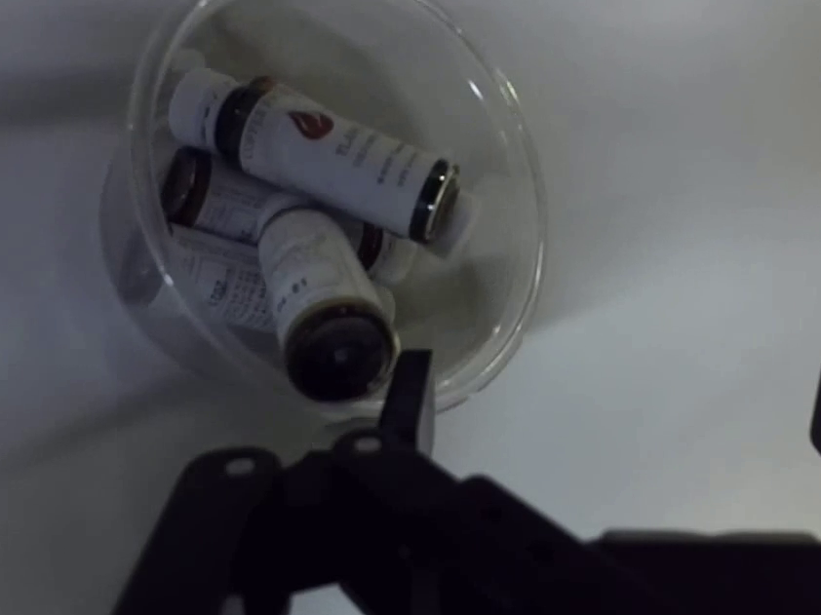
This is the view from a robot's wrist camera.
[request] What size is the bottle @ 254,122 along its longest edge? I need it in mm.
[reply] 78
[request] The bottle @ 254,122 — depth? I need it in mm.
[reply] 186
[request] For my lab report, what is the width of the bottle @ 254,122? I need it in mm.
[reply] 23
